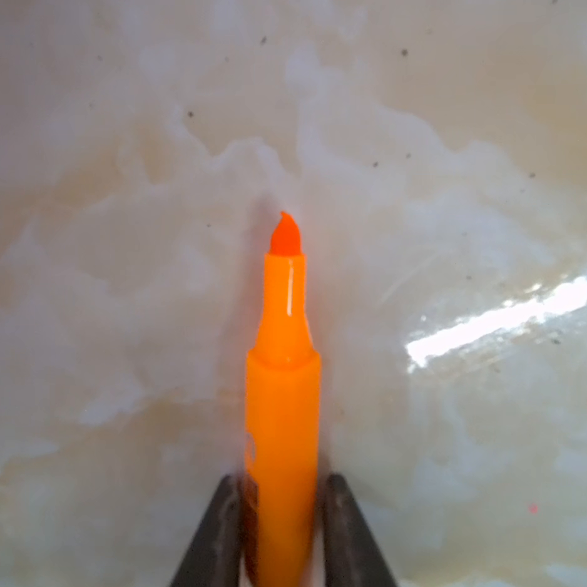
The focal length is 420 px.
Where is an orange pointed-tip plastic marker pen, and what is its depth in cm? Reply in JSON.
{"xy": [280, 360], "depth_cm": 8.0}
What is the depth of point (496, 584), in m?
0.100
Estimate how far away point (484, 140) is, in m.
0.083
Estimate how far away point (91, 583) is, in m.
0.103
